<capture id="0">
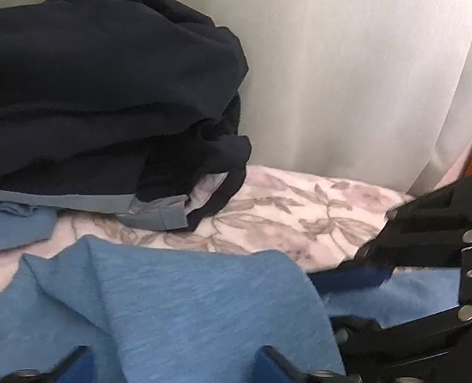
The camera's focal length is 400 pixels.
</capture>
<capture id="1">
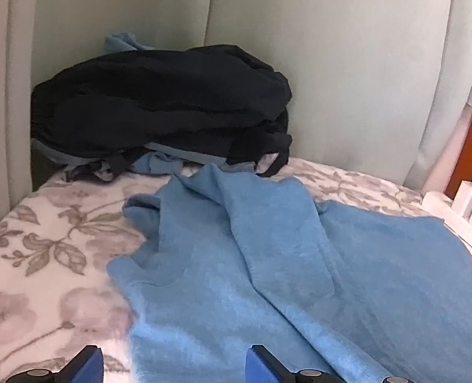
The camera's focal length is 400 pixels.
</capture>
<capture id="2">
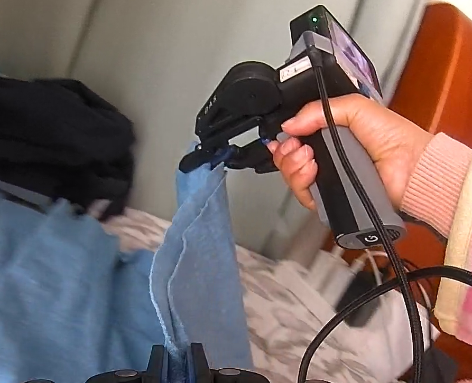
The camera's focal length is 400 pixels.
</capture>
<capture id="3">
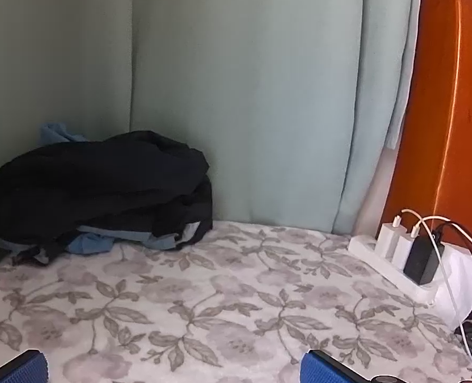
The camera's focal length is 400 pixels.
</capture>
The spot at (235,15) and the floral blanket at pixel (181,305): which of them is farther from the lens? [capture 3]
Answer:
The spot at (235,15).
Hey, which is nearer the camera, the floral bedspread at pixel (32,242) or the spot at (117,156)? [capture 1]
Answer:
The floral bedspread at pixel (32,242).
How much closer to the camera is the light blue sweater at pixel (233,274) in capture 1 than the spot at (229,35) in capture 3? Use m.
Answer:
0.297 metres.
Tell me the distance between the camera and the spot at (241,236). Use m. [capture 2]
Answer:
0.647 metres.
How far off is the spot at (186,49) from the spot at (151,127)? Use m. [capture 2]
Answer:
0.129 metres.
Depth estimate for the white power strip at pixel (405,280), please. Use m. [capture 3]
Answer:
0.573 metres.
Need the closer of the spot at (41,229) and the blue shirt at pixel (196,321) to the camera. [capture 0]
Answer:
The blue shirt at pixel (196,321).
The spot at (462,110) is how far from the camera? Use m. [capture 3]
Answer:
0.562 metres.
